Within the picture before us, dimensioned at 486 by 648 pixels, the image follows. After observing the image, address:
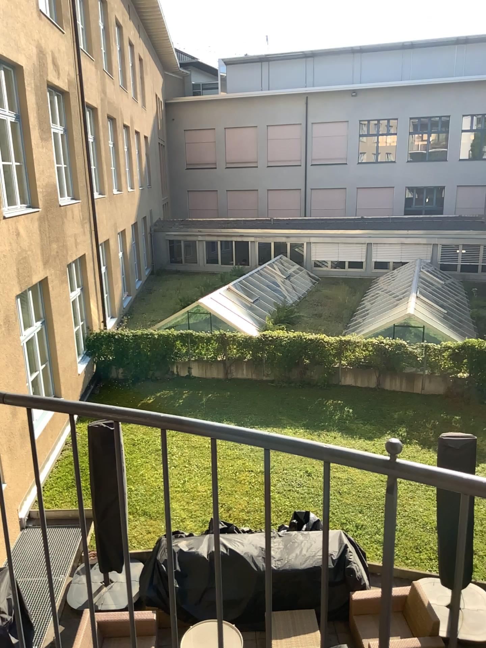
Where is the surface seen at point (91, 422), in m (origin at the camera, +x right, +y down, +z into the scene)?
(-0.37, 0.24, 1.29)

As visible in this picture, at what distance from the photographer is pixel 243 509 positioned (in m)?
1.22

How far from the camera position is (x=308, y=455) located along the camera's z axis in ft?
3.49

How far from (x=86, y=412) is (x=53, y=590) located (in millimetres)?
539

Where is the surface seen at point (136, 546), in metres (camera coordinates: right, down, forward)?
(-0.27, 0.56, 1.35)

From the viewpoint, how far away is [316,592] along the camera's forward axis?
3.74ft

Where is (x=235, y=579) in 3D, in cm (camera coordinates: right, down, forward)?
(-2, 59, 123)

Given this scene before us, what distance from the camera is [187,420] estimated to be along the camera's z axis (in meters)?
1.18

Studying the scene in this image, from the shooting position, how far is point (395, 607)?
106cm

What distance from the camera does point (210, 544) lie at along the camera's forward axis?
1250mm

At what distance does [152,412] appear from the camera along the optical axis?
128 centimetres

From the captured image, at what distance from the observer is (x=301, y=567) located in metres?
1.16

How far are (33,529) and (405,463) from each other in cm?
106

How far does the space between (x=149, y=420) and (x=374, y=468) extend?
0.51m

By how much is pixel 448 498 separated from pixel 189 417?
1.83 ft

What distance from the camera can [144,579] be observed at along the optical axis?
1.33 metres
